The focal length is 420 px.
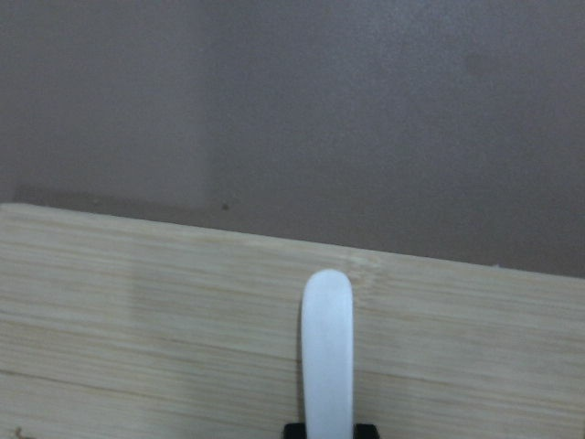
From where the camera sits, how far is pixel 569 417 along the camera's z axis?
5.78 inches

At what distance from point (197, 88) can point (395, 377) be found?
5.28 inches

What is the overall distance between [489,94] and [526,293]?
7.6cm

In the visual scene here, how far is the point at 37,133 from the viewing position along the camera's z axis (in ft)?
0.58

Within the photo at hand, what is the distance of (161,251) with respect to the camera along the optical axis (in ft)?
0.51

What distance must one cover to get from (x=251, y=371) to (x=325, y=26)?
0.444 feet

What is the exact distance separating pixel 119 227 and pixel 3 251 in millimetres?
46

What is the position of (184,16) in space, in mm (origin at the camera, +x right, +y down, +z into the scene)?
(-44, -82, 170)

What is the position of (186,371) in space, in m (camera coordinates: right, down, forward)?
(-0.040, 0.057, 0.156)

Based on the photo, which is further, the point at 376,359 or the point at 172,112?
the point at 172,112

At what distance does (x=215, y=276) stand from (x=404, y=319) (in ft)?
0.23

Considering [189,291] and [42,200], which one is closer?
[189,291]

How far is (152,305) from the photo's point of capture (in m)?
0.16

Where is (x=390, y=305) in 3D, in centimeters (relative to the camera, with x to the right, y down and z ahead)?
(3.5, 3.1, 15.1)

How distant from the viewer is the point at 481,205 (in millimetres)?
164

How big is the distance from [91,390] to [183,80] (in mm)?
125

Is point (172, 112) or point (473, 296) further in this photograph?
point (172, 112)

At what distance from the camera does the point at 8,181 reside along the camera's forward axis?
0.18 metres

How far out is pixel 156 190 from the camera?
17.3cm

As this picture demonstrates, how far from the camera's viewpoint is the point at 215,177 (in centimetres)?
17.1

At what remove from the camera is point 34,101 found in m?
0.18
